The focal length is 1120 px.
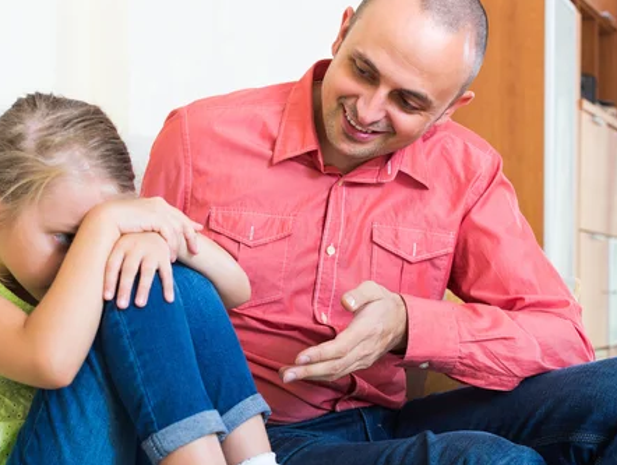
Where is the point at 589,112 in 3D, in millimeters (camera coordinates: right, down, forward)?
(992, -423, 4009)

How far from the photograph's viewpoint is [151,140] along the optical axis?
1.82 m

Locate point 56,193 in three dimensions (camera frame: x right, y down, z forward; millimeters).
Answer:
(-273, -42, 1212)

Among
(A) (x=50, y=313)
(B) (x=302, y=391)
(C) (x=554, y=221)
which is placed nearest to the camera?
(A) (x=50, y=313)

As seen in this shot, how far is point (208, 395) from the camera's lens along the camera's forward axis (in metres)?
1.17

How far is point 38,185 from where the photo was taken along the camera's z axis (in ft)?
3.96

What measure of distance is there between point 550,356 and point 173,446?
0.67 meters

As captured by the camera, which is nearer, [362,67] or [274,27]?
[362,67]

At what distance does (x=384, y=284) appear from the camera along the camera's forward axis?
162 cm

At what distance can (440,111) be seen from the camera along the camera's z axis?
1593mm

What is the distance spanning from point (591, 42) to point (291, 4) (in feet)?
7.05

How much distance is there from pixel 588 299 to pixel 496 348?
2638 mm

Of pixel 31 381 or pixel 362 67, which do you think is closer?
pixel 31 381

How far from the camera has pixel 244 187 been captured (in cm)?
159

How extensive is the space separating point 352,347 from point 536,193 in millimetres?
2283

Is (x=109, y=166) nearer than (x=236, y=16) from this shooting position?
Yes

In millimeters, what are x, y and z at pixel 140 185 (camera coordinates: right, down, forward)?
(-260, -73, 1730)

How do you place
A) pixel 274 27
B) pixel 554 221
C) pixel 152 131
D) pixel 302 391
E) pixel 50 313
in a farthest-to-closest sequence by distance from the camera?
pixel 554 221 → pixel 274 27 → pixel 152 131 → pixel 302 391 → pixel 50 313

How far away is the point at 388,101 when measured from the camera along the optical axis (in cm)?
153

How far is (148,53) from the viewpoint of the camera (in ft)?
8.02

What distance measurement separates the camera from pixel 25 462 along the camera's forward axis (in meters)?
1.11

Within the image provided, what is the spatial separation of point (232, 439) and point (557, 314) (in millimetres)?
625

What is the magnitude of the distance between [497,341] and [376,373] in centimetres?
19
